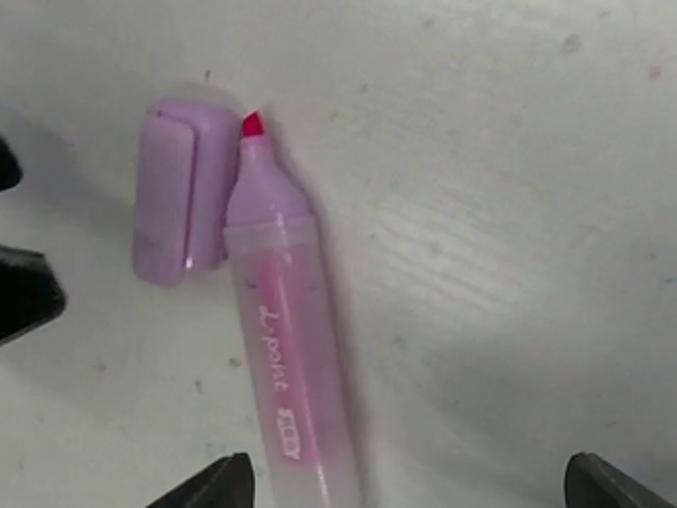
whats closer to the camera the spot at column 499, row 261 or the spot at column 232, row 387
Tell me briefly.
The nearer one is the spot at column 499, row 261.
I want to know how far the lilac cap at column 181, row 193 is from the camera. In mm, please. Tell me briefly.
Its depth is about 189 millimeters.
What's the z-distance of the uncapped lilac highlighter at column 289, row 344 from the camera? In mm, please. Tell me briefly.
The uncapped lilac highlighter at column 289, row 344 sits about 183 millimeters away.
The spot at column 159, row 344 farther than the spot at column 540, row 297 by? In mm, please. Tell me briefly.
My estimate is 57 millimeters.
Estimate how far from the lens the spot at column 311, row 487 is. In mm, please. Tell me briefly.
Estimated at 187 millimeters.
Give the depth of the spot at column 312, row 73 relative to the camera. In mm, please. Tell me briefly.
The depth is 186 millimeters.
Along the viewing direction, how far away is the spot at column 287, row 220? In mm, please. Tell me briefly.
184 millimeters from the camera.
